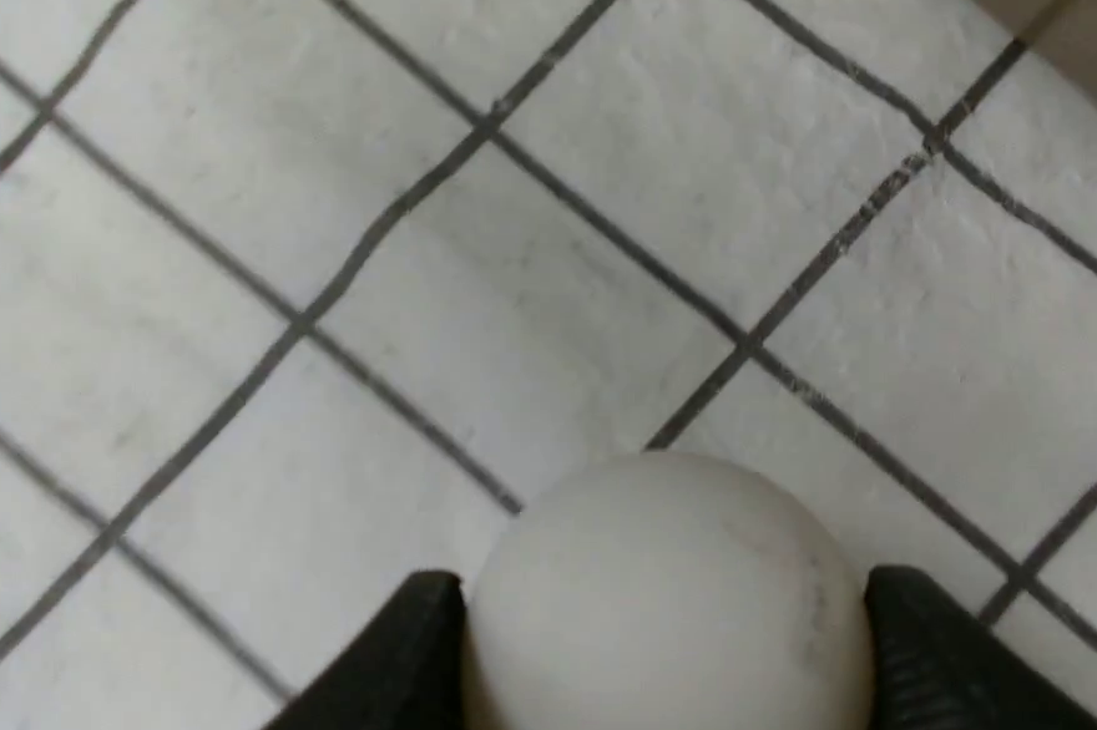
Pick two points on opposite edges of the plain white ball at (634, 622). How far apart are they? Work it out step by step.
True size: about 3.8 cm
Edge pixels: (468, 622), (865, 622)
Size in pixels = 865 - 468 = 397 px
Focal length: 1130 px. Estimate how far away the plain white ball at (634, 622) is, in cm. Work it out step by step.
Distance from the camera = focal length * true size / size in pixels = 1130 * 3.8 / 397 = 10.8 cm
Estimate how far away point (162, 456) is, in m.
0.152
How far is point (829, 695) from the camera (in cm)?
10.4
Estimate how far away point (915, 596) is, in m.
0.108
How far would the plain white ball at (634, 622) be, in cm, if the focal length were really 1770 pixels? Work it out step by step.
Distance from the camera = focal length * true size / size in pixels = 1770 * 3.8 / 397 = 16.9 cm
